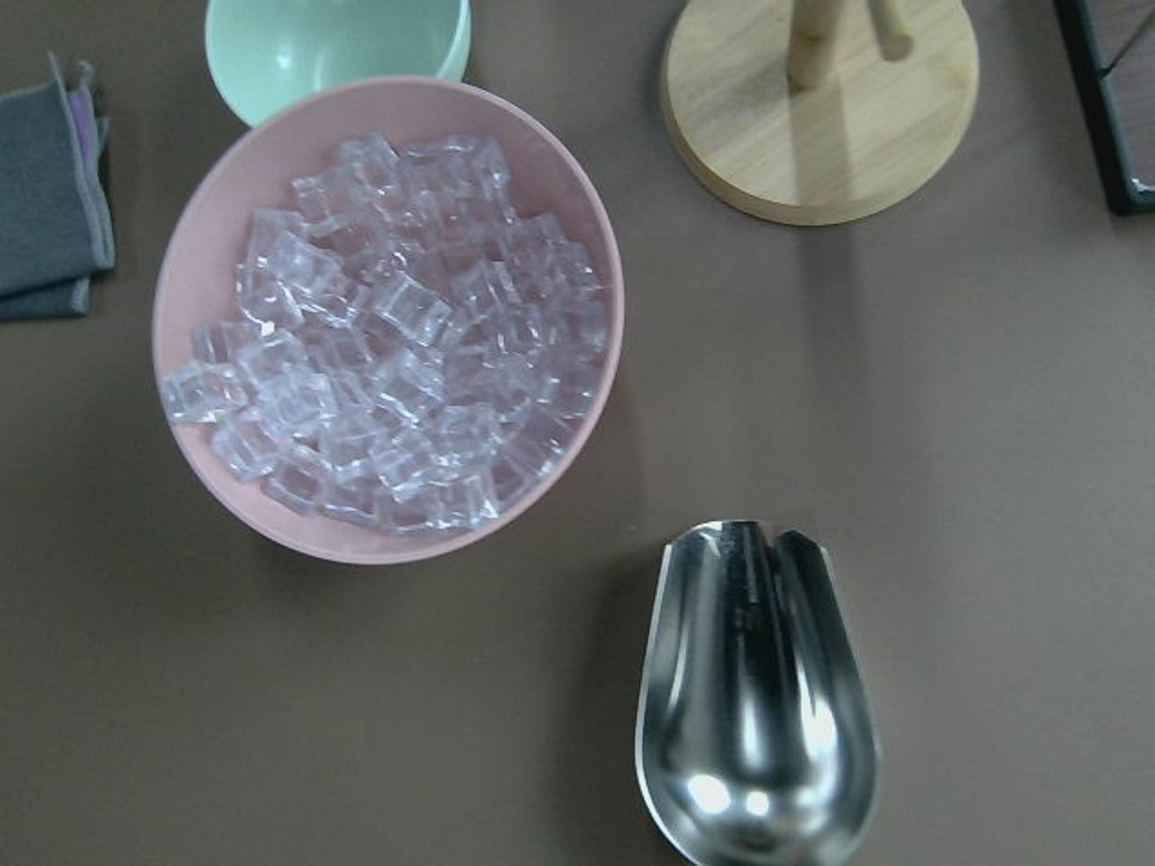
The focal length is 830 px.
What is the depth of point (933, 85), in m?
0.41
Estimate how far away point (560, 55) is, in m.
0.45
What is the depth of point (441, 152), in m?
0.38
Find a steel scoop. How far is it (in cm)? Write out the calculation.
Position in the image: (755, 744)
Edge pixels: (641, 693), (863, 693)
Size in the image = 863 - 641 = 222 px
True size ~ 9.5 cm
Depth = focal length * true size / size in the image = 830 * 9.5 / 222 = 35.5 cm
